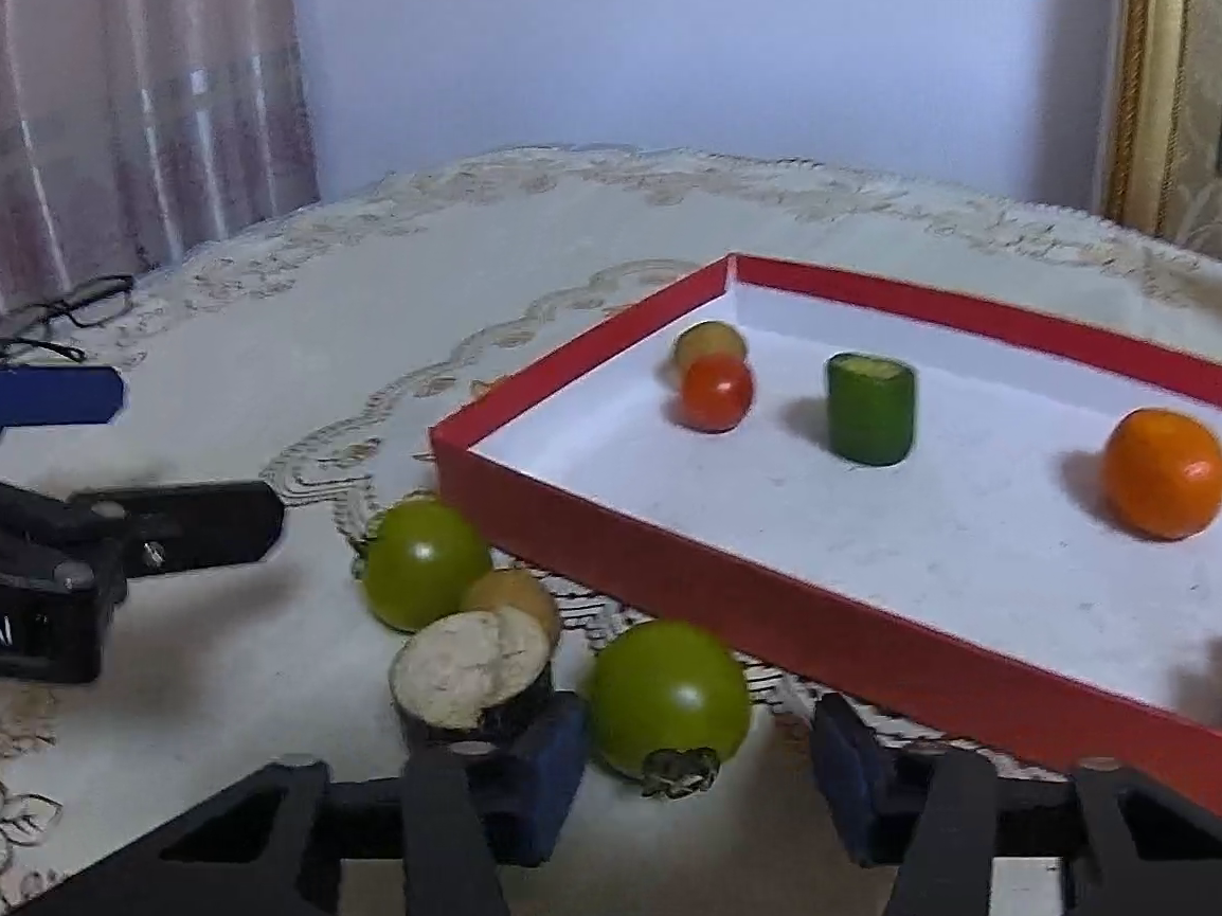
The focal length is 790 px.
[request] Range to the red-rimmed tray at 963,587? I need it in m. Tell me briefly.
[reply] Estimated at 0.210 metres.
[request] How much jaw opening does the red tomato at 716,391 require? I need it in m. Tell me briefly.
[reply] Best guess: 0.025 metres.
